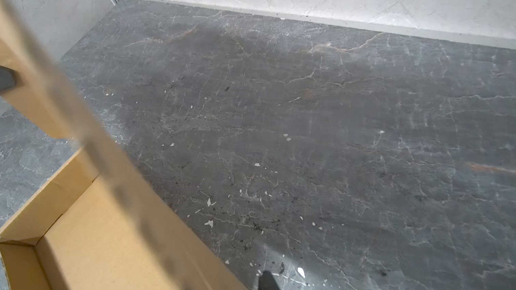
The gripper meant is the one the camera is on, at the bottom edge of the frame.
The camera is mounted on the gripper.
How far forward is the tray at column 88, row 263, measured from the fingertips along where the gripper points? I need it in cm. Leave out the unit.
12.8
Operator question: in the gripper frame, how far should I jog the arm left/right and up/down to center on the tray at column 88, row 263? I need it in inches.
left 7.0; down 6.0
